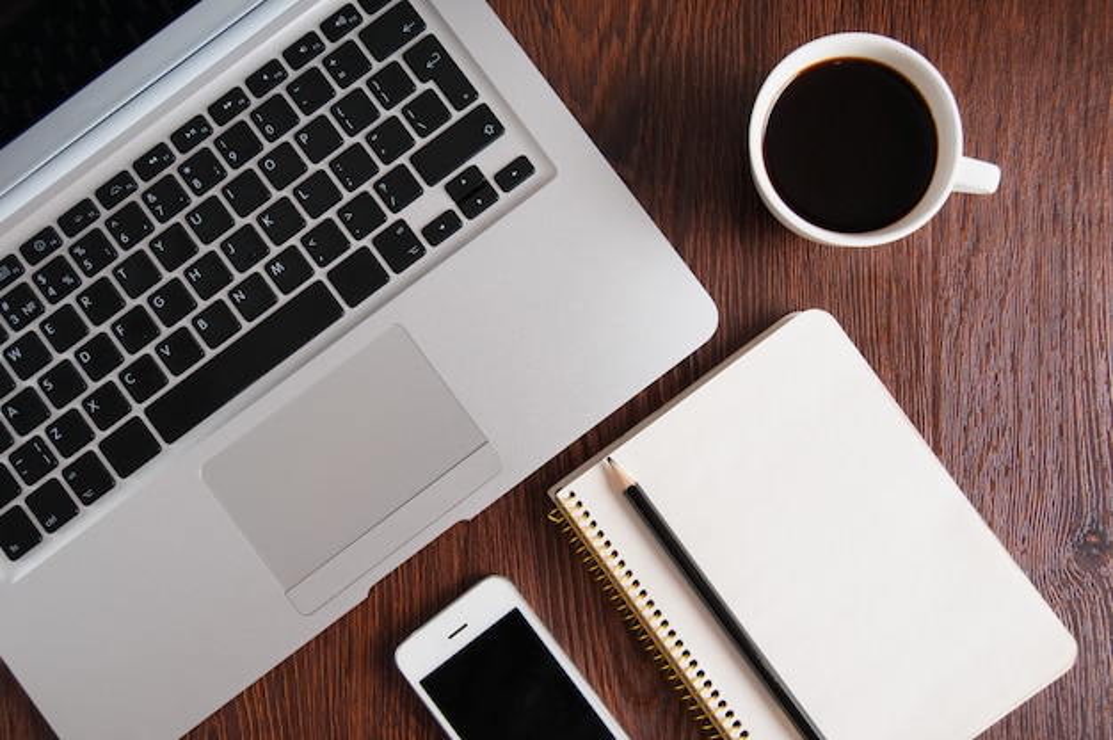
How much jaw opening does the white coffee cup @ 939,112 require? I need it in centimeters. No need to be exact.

8 centimeters

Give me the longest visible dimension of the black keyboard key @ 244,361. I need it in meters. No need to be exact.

0.09 meters

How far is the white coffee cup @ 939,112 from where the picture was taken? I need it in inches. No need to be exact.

26 inches

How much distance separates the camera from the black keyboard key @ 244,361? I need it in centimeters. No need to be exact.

69 centimeters

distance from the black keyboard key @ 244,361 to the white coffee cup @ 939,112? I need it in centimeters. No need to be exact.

30 centimeters

